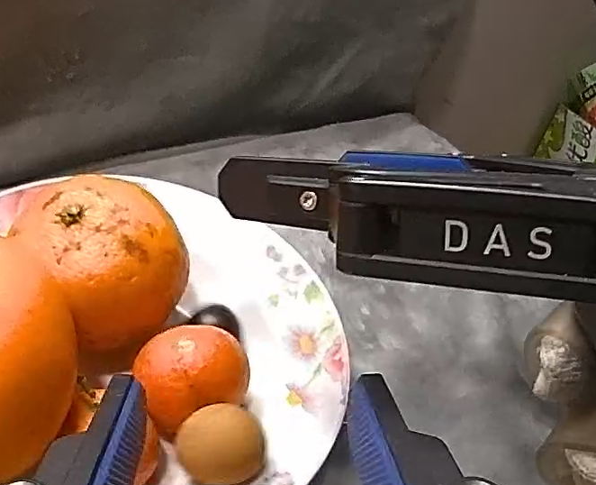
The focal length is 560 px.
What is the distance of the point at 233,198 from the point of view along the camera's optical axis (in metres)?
0.16

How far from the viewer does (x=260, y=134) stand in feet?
1.25

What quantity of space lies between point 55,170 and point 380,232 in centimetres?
24.8

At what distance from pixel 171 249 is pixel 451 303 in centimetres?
16.2

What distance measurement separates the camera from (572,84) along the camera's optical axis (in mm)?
677

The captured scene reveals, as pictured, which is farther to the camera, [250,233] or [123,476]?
[250,233]

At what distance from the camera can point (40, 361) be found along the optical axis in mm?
129

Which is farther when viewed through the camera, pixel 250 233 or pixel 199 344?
pixel 250 233

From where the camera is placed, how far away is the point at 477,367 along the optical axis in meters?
0.26

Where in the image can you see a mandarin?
[192, 373]

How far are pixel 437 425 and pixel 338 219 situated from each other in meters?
0.15

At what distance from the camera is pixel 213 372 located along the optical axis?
17.6 cm

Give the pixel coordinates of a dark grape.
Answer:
(216, 316)

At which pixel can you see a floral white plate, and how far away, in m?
(304, 333), 0.218 m

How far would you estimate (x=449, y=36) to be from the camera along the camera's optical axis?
17.41 inches

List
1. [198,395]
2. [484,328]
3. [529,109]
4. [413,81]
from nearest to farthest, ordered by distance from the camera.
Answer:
[198,395]
[484,328]
[413,81]
[529,109]

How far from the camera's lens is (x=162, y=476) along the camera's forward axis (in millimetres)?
170

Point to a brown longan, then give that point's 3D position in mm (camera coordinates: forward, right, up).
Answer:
(221,445), at (153, -22, -59)

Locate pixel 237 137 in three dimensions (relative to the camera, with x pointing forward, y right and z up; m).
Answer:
(0.368, -0.041, 0.071)

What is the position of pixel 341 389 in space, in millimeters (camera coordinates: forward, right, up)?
(192, 16, -52)

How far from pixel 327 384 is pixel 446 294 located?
0.12 metres
